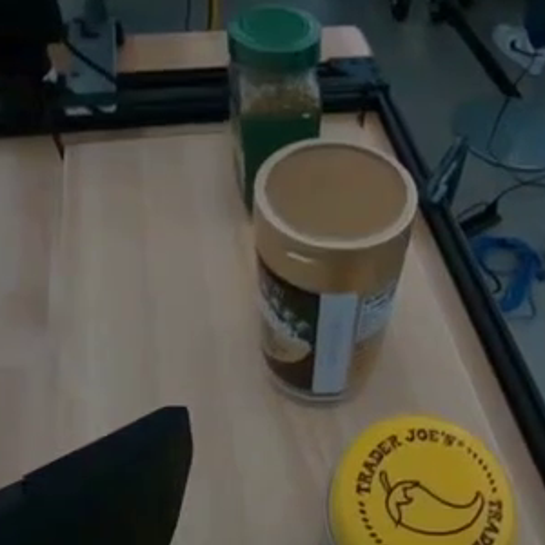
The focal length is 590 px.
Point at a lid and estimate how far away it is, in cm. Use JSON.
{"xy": [422, 525], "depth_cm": 14.6}
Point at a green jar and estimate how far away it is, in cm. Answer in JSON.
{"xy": [273, 33], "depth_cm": 27.9}
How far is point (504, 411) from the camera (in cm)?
45.6
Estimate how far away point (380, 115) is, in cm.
65.5
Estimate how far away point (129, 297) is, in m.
0.309
